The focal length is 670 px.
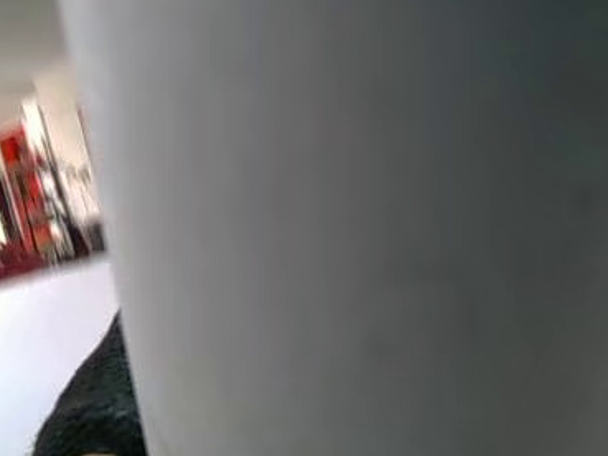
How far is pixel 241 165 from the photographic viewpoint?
4.9cm

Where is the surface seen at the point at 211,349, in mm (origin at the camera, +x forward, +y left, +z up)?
(55, 8, -10)

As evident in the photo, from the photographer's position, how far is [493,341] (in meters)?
0.049

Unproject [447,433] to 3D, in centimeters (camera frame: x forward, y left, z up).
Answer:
(5.3, -1.1, -1.6)

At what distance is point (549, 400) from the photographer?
5.2 centimetres

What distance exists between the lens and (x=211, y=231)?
0.171 ft

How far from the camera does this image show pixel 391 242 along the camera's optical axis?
4.7 cm

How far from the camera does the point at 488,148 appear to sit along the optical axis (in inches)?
1.75

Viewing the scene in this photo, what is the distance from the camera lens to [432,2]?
4.4 cm

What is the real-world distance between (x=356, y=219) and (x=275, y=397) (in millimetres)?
17

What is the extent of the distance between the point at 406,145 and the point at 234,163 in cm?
1.3

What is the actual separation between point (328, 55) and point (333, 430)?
29 millimetres

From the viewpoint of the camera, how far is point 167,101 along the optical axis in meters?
0.055

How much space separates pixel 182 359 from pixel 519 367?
0.028 metres

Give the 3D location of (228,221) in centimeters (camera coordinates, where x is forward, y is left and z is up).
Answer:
(5.1, 0.6, 0.0)

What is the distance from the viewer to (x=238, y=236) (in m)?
0.051
